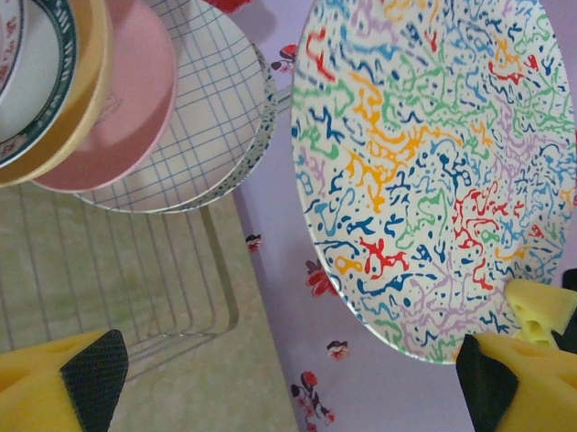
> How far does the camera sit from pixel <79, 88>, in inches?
It's about 10.0 in away.
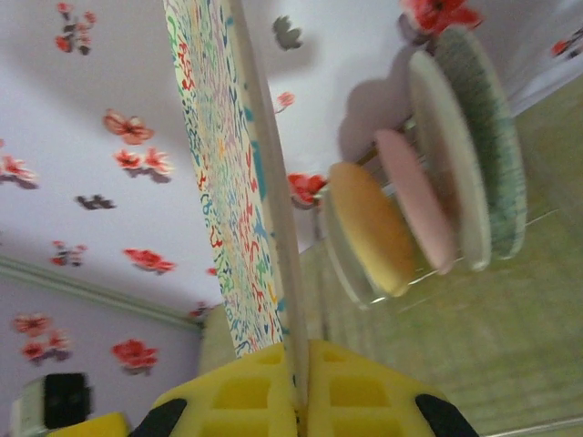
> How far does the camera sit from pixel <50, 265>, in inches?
It's about 32.3 in away.
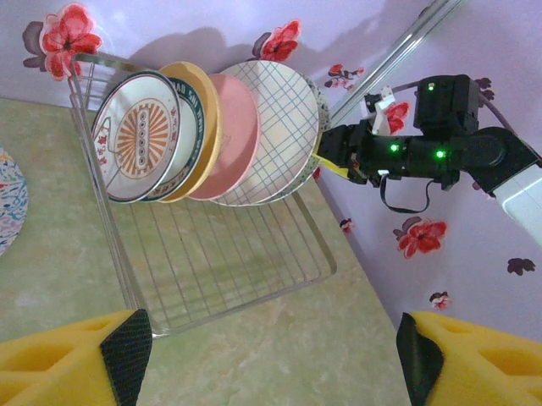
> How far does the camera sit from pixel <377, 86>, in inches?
It's about 30.7 in away.
